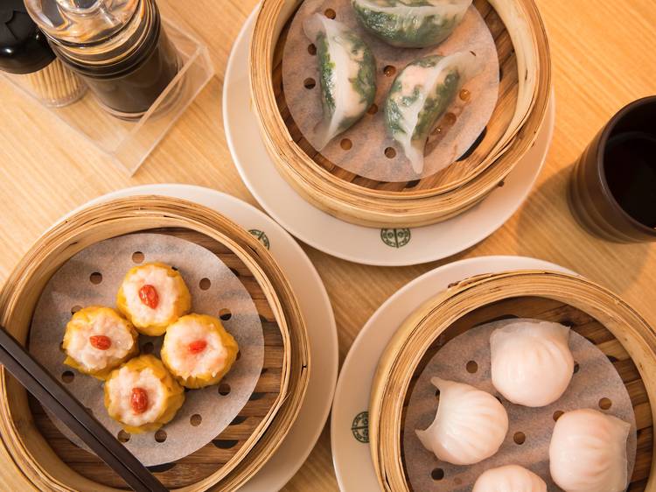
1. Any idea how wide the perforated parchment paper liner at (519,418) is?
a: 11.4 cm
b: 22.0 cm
a
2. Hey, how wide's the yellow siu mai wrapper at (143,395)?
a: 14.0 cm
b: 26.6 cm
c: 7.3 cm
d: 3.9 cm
d
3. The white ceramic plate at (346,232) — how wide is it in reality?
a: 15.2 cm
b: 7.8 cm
a
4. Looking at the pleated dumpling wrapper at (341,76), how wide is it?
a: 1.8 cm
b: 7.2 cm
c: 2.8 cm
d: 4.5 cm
c
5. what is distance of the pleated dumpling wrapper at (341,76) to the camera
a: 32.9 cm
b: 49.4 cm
b
